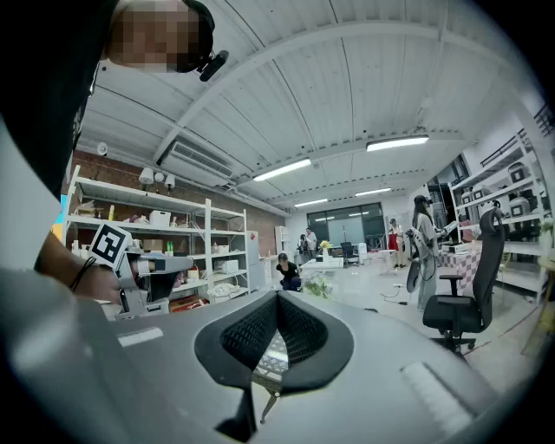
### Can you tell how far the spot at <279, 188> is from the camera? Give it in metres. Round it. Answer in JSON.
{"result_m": 4.1}

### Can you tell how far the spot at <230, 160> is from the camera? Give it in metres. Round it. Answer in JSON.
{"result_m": 2.4}

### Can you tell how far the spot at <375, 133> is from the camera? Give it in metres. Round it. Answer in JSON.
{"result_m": 1.8}

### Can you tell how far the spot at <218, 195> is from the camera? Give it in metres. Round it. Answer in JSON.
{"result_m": 3.1}

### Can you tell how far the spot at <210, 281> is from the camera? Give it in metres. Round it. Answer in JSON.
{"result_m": 1.9}

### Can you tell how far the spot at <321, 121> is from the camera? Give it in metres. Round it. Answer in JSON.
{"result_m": 1.6}

